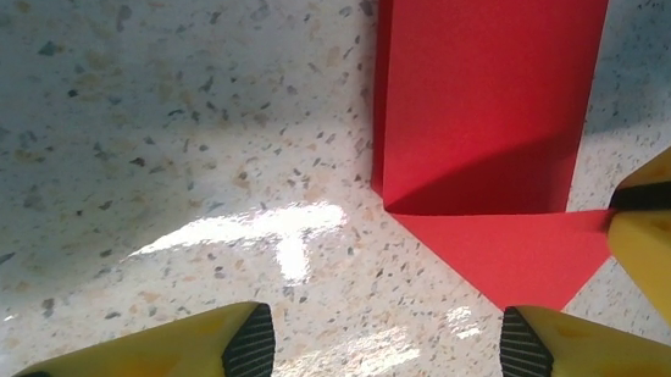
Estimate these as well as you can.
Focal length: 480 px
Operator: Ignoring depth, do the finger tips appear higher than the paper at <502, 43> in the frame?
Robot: no
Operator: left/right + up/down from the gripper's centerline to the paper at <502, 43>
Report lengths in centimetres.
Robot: 3.4 centimetres right and 3.7 centimetres up
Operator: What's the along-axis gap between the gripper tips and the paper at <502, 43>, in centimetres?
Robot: ~7.7 centimetres
